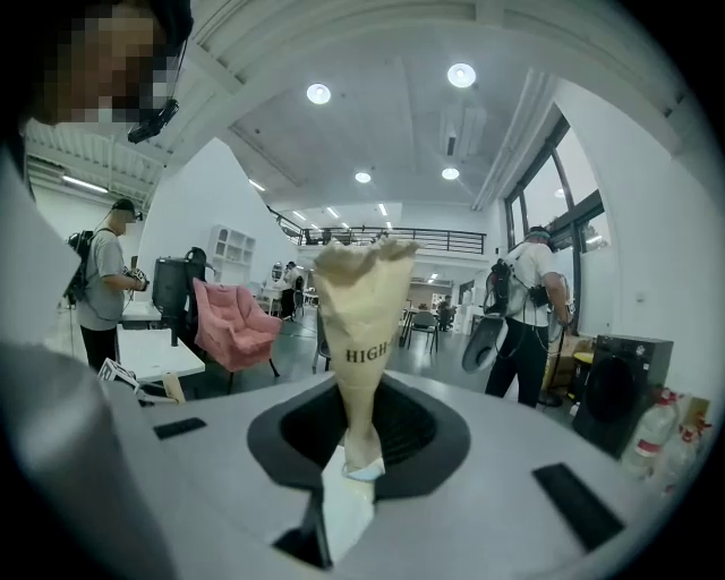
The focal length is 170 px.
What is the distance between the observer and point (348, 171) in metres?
5.765

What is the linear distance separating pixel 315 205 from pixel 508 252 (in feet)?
24.335

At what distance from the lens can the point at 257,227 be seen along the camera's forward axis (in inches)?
140.98

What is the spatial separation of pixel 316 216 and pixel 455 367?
8.414 metres

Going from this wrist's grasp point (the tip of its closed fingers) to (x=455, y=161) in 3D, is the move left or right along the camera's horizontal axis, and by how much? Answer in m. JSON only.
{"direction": "right", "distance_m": 2.748}

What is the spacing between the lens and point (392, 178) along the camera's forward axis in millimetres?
5754

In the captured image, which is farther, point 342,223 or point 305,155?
point 342,223

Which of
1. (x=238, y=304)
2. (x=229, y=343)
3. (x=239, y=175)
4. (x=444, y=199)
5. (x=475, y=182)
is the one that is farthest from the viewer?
(x=444, y=199)

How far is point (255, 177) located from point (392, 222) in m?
6.471

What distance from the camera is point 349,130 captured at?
400.9 cm

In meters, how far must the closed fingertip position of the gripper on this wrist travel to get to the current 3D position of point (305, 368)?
2.007

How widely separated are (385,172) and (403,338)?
18.862 ft

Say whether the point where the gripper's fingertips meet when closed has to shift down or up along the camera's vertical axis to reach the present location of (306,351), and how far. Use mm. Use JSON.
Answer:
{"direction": "down", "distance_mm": 890}

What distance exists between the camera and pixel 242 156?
15.619 ft

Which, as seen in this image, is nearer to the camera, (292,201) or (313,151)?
(313,151)

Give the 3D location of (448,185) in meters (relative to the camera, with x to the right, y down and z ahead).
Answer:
(3.019, -3.595, 5.126)

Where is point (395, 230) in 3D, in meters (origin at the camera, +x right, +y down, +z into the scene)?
(1.279, -2.158, 6.256)

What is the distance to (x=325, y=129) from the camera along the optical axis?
4009 mm

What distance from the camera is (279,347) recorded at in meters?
2.308

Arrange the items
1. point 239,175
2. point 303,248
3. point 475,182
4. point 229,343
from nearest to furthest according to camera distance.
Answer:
point 229,343
point 239,175
point 475,182
point 303,248

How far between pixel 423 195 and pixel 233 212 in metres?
5.911

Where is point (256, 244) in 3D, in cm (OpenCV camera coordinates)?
(-251.5, -102.4, 362.4)

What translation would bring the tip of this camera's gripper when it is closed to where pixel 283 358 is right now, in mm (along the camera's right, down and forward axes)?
(-984, 850, 1847)

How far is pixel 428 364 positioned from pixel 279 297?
3787 millimetres

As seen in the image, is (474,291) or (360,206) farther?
(360,206)

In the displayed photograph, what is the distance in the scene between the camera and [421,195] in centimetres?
565.3

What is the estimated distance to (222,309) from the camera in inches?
52.39
